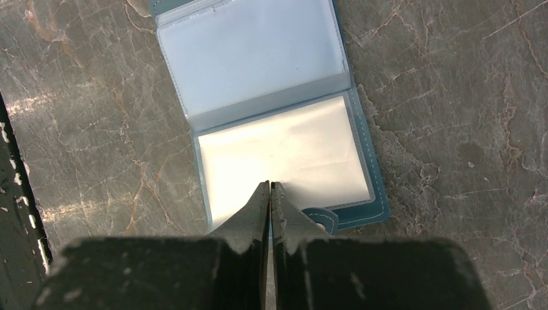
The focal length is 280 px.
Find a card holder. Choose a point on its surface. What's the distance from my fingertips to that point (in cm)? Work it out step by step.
Where the fingertips would meet: pixel (269, 187), depth: about 15.0 cm
Card holder: pixel (254, 53), depth: about 15.2 cm
Forward = object depth - fingertip depth = 15.2 - 15.0 = 0.2 cm
Right of the fingertips: about -0.8 cm
Down from the fingertips: about -7.3 cm
Distance = sqrt(forward^2 + right^2 + down^2) = sqrt(0.2^2 + (-0.8)^2 + (-7.3)^2) = 7.3 cm
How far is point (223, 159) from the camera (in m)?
0.16
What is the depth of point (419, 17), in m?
0.15
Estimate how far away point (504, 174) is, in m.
0.15
